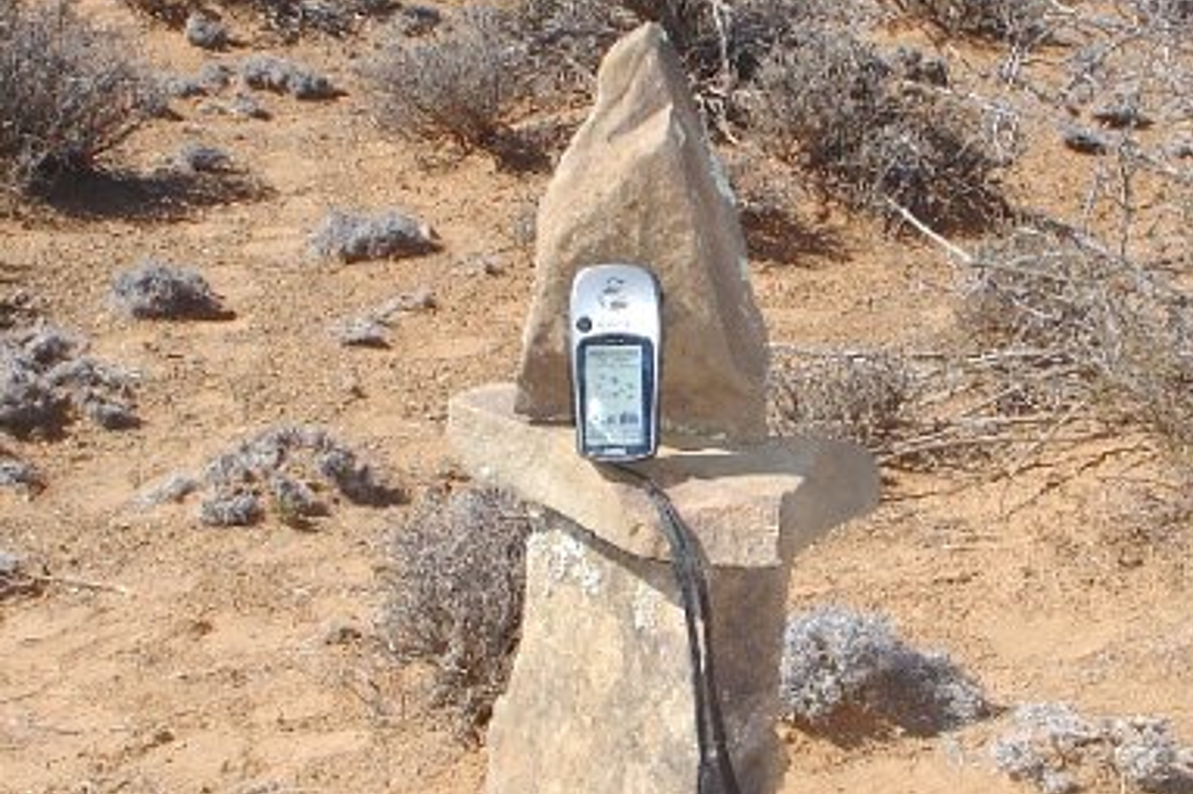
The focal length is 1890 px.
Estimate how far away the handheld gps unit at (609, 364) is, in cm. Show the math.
Endpoints: (615, 263), (615, 464)
Real size ≈ 28.5 cm
Size in the image = 464 - 263 = 201 px
Distance = focal length · real size / size in the image = 1890 · 28.5 / 201 = 268.0 cm
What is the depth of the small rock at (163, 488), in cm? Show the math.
Endpoints: (135, 496), (202, 485)
Real size ≈ 20.7 cm
Size in the image = √((202 - 135)² + (496 - 485)²) = 68 px
Distance = focal length · real size / size in the image = 1890 · 20.7 / 68 = 575.3 cm
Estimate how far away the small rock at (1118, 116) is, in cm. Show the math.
Endpoints: (1090, 120), (1153, 120)
Real size ≈ 31.8 cm
Size in the image = 1153 - 1090 = 63 px
Distance = focal length · real size / size in the image = 1890 · 31.8 / 63 = 954.0 cm
